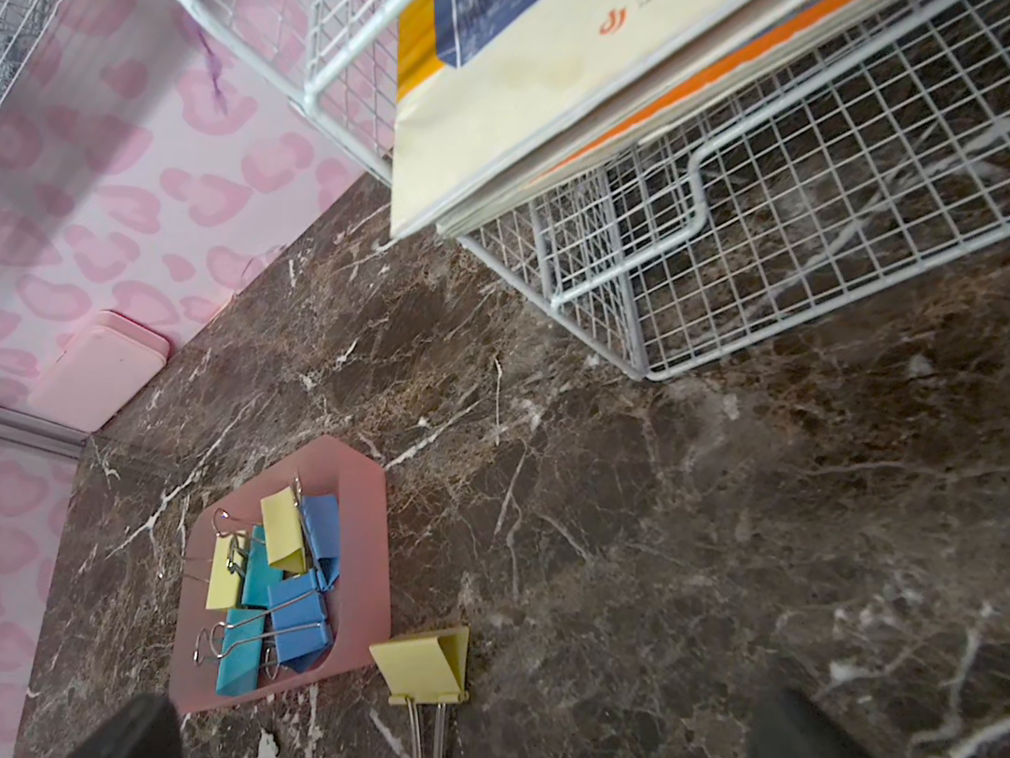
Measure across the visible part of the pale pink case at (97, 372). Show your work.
True size ≈ 9.3 cm
Edges: (68, 345), (126, 400)
Size in pixels = √((126 - 68)² + (400 - 345)²) = 80 px
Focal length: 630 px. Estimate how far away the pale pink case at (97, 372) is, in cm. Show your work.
Distance = focal length × true size / size in pixels = 630 × 9.3 / 80 = 73.2 cm
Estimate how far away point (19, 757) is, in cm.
66.6
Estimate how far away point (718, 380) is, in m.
0.279
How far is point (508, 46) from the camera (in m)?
0.156
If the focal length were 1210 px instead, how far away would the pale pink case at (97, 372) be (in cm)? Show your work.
Distance = focal length × true size / size in pixels = 1210 × 9.3 / 80 = 140.7 cm
